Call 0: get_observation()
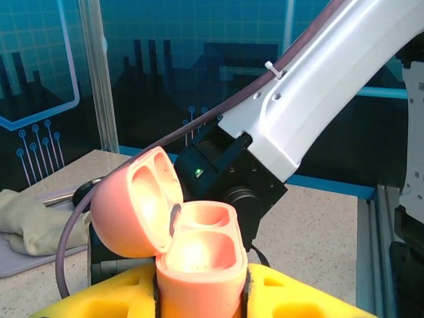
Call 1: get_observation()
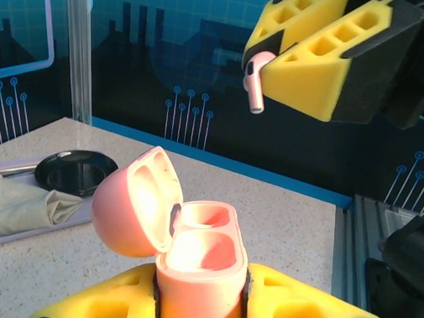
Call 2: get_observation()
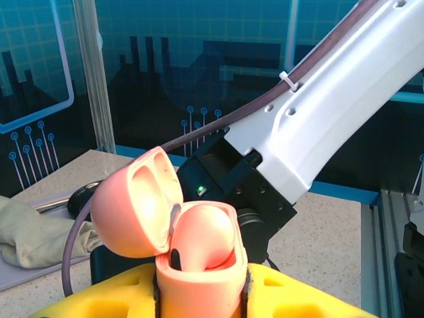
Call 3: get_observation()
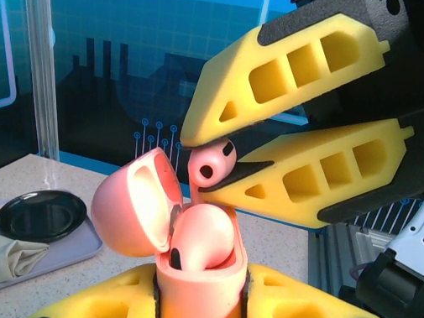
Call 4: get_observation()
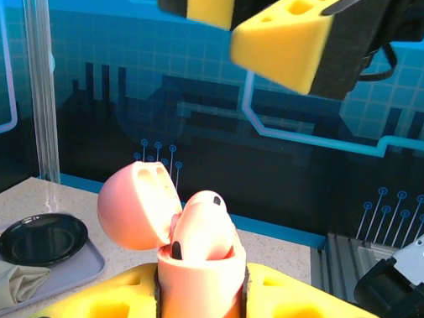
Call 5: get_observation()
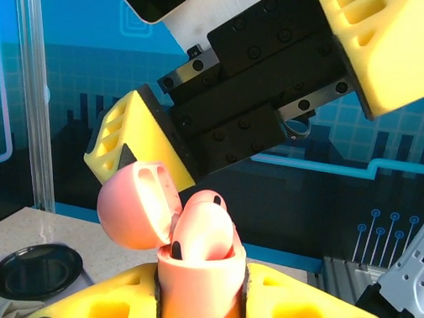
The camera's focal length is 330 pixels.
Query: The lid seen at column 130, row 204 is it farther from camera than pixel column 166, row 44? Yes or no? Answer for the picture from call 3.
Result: No.
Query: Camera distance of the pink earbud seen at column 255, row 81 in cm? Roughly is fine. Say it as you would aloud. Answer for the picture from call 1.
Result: Sixteen centimetres.
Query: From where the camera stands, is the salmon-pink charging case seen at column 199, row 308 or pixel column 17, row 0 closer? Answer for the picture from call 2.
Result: The salmon-pink charging case seen at column 199, row 308.
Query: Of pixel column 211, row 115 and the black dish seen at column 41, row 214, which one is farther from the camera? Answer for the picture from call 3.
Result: The black dish seen at column 41, row 214.
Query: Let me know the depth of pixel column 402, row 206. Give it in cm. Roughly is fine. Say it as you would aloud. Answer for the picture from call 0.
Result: Forty-two centimetres.
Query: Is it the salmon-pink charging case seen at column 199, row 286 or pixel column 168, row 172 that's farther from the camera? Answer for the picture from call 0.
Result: Pixel column 168, row 172.
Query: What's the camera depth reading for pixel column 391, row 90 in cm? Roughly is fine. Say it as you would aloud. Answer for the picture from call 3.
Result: Twelve centimetres.
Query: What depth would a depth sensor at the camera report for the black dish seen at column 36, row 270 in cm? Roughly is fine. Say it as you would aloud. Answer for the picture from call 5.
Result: Fifty-eight centimetres.
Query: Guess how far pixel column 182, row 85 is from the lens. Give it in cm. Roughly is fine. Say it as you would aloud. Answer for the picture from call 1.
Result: Seventy-eight centimetres.
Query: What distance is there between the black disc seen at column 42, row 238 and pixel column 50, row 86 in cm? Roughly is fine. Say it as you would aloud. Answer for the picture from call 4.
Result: Thirty-nine centimetres.
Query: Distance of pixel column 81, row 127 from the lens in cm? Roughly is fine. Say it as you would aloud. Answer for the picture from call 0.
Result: Eighty-eight centimetres.
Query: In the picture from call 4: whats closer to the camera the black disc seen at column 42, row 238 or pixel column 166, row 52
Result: The black disc seen at column 42, row 238.
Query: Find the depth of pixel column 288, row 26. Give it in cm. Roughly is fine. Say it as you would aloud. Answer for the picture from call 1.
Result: Sixteen centimetres.
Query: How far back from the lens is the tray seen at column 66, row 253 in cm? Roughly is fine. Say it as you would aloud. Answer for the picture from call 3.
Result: Fifty-two centimetres.
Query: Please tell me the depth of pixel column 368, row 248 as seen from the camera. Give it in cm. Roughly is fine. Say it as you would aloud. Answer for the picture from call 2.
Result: Fifty-seven centimetres.
